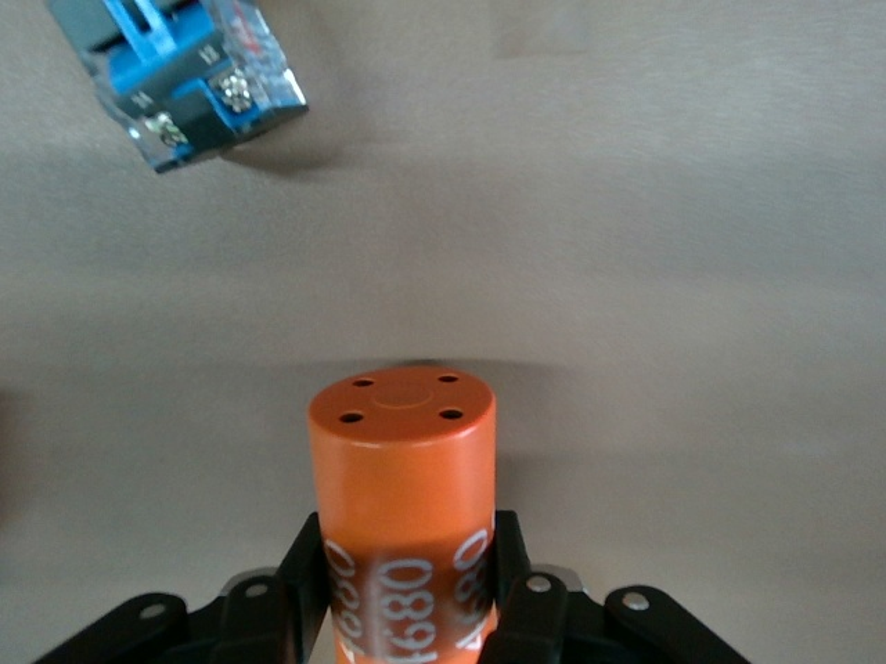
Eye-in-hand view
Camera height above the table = 14.9 centimeters
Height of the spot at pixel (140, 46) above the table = 3.9 centimeters
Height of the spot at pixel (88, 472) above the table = 0.0 centimeters
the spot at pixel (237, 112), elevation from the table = 3.4 centimeters
